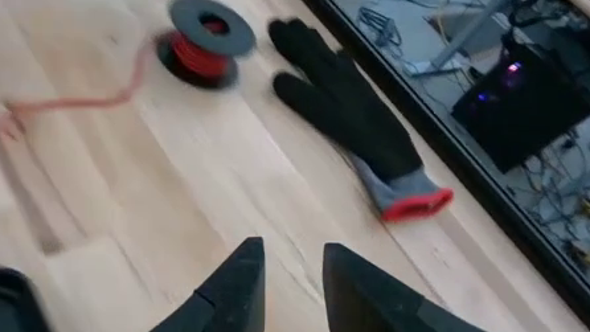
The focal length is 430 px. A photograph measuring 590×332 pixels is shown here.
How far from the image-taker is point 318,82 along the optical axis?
37.9cm

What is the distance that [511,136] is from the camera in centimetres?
233.3

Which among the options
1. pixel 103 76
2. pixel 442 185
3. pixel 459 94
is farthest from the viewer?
pixel 459 94

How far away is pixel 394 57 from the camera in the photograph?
8.339 feet

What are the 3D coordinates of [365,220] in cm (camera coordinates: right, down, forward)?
(5.1, 4.0, 31.6)

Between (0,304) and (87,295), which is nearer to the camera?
(0,304)

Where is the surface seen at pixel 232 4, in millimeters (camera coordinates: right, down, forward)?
(-60, -153, 409)

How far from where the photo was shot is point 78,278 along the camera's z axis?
18.5cm

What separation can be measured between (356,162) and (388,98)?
130 mm

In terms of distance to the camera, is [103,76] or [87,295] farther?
[103,76]

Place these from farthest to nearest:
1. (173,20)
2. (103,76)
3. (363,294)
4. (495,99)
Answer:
(495,99), (173,20), (103,76), (363,294)

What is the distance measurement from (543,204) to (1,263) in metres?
2.532

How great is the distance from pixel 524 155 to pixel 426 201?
228.2 cm

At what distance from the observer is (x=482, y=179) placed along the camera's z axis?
0.415m

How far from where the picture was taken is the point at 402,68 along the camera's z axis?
2493 millimetres

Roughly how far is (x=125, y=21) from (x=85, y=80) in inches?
3.00

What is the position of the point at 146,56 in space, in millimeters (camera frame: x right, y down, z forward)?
(-106, -78, 301)

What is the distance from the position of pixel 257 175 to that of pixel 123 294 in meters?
0.122

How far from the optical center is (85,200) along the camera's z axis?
21.0 centimetres

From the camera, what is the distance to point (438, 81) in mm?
2648

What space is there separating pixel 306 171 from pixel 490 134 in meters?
2.325

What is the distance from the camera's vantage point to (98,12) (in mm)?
303

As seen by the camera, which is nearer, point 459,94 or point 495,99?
point 495,99
